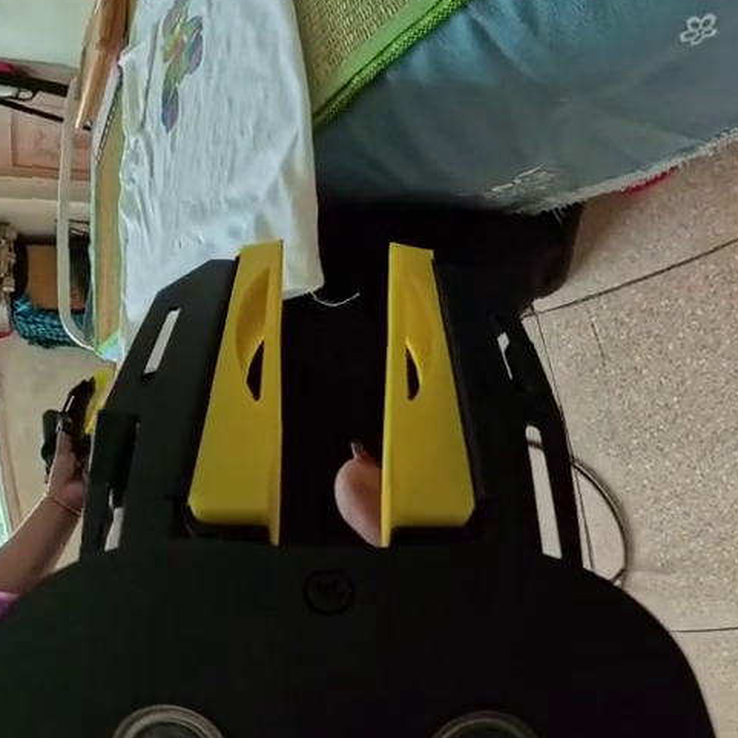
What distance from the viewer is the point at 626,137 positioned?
0.247 m

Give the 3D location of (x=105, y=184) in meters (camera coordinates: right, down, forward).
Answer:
(-0.662, -0.430, 0.875)

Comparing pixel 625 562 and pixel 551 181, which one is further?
pixel 625 562

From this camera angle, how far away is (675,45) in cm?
14.1

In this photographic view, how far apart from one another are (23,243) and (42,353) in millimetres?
852

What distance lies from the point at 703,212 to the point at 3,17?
1.787m

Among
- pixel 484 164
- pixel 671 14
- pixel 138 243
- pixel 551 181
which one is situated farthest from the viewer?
pixel 138 243

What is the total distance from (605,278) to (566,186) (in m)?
0.302

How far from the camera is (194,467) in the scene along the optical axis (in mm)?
69

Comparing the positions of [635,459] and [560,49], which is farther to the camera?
[635,459]

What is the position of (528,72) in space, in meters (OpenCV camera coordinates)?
(0.085, -0.143, 0.174)

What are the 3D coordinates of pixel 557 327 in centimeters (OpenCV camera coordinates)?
(31.4, -5.8, 68.3)

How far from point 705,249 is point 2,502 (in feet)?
11.709

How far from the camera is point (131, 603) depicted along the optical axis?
0.159 ft

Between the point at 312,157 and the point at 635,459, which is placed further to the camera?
the point at 635,459

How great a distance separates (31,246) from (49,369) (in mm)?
907

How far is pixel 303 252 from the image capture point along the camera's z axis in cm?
22.6

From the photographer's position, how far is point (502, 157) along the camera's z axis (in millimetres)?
255

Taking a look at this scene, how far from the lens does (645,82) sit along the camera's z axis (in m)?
0.174

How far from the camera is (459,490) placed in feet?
0.235

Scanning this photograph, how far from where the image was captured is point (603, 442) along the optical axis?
661 mm

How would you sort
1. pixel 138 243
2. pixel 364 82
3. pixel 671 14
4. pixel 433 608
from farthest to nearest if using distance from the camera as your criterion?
1. pixel 138 243
2. pixel 364 82
3. pixel 671 14
4. pixel 433 608

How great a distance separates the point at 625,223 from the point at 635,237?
27 mm
